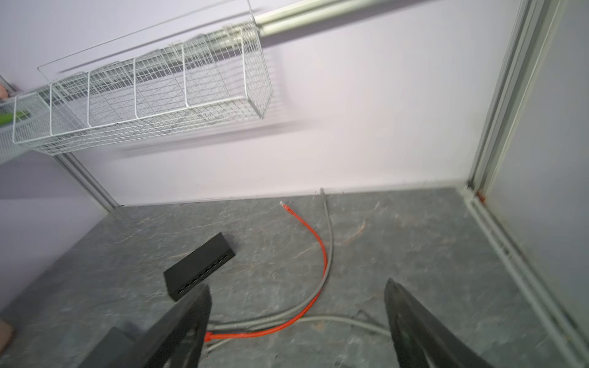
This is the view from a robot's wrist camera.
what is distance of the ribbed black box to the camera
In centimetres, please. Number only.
46.2
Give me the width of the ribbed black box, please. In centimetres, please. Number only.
6.7
